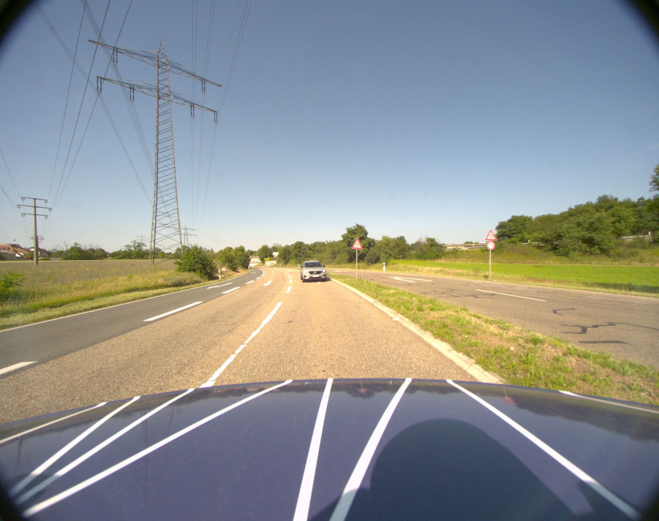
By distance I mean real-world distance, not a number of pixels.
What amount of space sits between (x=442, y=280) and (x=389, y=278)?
4283mm

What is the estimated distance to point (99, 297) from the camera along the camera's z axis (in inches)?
450

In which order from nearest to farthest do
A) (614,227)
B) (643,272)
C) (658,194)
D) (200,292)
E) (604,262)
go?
(658,194) < (200,292) < (643,272) < (604,262) < (614,227)

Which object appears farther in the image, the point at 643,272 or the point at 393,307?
the point at 643,272

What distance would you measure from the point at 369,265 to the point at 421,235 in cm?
3134

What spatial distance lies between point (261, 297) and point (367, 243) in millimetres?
35993

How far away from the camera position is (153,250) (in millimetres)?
56184

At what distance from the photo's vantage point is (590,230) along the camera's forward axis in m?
40.4

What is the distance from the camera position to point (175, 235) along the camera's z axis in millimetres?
58287

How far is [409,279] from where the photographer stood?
1834 cm

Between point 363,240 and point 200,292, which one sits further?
point 363,240

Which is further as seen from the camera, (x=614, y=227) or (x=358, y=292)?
(x=614, y=227)

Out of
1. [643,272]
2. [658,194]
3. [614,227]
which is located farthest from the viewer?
[614,227]

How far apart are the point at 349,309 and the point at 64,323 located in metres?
8.98

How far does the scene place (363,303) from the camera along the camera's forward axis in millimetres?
8858

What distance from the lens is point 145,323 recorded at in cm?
694

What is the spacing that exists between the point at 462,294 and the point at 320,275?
946 cm

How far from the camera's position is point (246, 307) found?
349 inches

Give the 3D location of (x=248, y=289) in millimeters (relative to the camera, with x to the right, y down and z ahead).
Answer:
(-5371, 1717, 15111)

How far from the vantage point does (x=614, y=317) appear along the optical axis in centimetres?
590

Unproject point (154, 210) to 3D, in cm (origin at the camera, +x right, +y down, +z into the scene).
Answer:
(-3954, -1175, 5190)

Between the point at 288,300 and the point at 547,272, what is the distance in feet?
87.8

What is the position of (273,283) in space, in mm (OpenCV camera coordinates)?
(-4603, 1639, 18621)
